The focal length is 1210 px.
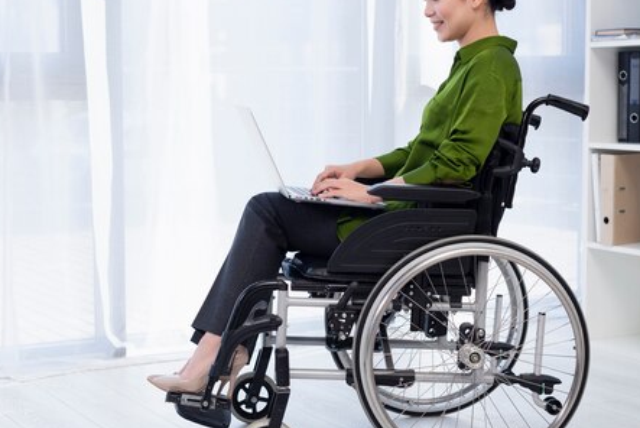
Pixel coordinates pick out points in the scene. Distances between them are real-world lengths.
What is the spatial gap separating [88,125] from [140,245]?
37 centimetres

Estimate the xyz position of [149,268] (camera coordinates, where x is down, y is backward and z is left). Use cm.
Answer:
(15, -339, 48)

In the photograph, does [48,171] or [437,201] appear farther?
[48,171]

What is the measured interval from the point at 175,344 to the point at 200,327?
1.07 metres

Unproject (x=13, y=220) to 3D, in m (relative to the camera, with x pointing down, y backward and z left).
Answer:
(0.02, -3.17, 0.81)

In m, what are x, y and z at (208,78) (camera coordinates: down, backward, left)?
(-0.38, -3.39, 0.31)

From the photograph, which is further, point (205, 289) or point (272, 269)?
point (205, 289)

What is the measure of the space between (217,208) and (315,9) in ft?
2.15

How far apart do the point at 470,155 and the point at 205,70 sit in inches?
49.5

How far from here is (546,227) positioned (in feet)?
13.1

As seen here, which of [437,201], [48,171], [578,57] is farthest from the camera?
[578,57]

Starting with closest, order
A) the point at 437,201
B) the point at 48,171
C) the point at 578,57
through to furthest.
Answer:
the point at 437,201 < the point at 48,171 < the point at 578,57

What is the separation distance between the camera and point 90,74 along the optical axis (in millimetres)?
3219

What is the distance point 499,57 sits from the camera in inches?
94.4

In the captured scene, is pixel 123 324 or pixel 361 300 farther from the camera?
pixel 123 324

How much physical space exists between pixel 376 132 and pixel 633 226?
0.81m

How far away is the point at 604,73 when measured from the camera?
3512 millimetres

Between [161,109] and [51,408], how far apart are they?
915 millimetres

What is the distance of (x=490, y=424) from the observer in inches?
107

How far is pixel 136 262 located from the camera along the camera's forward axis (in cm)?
338

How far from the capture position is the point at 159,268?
3404 millimetres

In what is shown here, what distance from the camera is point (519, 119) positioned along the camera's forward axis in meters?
2.43

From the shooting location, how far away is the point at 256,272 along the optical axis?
7.84 ft
